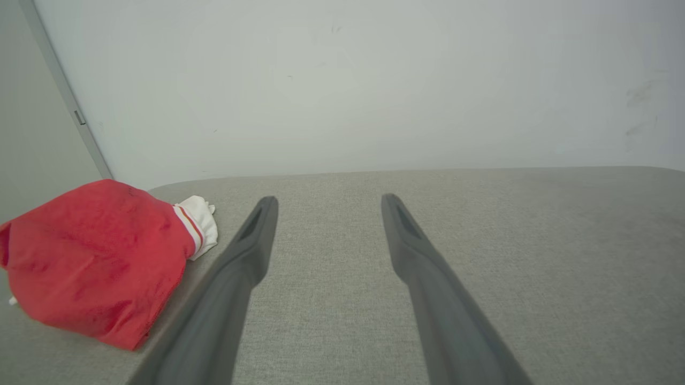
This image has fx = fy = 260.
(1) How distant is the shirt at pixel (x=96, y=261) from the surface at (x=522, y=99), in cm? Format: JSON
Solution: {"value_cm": 81.0}
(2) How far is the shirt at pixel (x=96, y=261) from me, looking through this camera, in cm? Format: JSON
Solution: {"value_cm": 23.1}
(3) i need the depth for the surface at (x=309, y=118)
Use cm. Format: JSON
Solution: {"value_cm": 64.6}
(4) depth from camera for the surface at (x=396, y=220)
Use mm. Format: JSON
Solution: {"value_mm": 89}
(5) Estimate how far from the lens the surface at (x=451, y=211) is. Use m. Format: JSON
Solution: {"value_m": 0.357}
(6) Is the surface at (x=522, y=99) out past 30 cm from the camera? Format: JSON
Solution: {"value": true}
